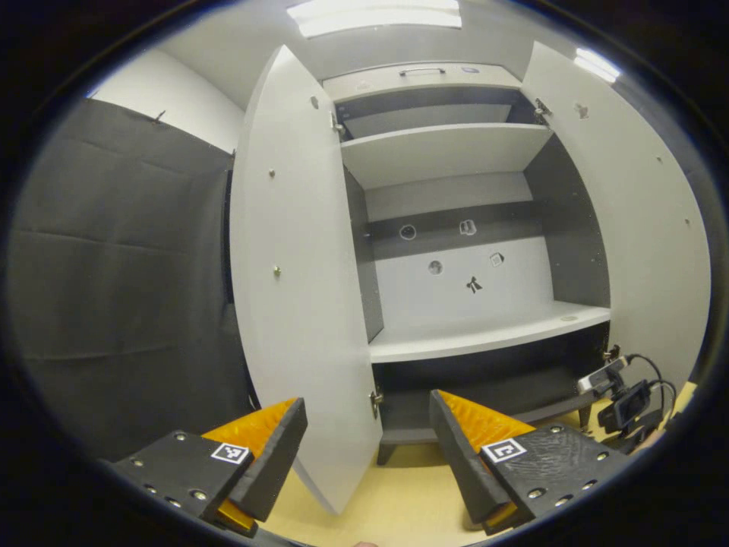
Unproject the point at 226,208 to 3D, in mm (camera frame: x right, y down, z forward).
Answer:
(-692, -376, 1044)

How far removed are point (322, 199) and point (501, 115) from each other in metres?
0.678

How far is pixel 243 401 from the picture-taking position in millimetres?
791

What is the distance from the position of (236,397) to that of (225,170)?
129.2cm

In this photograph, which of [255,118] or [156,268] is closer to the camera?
[255,118]

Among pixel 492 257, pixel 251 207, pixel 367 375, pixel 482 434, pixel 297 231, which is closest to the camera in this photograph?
pixel 482 434

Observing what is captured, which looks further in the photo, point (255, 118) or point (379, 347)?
point (379, 347)

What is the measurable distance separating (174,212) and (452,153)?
1.057 meters

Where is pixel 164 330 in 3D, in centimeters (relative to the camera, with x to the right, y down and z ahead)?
(-71.6, 22.6, 62.8)

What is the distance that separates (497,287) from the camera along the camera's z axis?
0.577m

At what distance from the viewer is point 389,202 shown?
0.674 metres

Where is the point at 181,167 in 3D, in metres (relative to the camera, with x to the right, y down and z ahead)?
(-0.867, -0.580, 0.801)

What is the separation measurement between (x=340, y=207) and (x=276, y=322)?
292mm

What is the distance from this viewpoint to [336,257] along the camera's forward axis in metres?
0.365

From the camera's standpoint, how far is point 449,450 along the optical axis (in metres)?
0.082

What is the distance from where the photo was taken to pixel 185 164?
827 millimetres

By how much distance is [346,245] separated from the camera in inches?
16.38

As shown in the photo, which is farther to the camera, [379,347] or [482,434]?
[379,347]

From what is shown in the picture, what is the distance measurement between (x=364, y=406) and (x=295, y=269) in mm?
293

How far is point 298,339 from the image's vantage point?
22.1cm

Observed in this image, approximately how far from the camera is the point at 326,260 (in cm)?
32.3

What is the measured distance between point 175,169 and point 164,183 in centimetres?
11.3

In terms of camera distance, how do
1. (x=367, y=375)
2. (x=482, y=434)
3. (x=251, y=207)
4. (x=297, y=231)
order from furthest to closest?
(x=367, y=375) → (x=297, y=231) → (x=251, y=207) → (x=482, y=434)
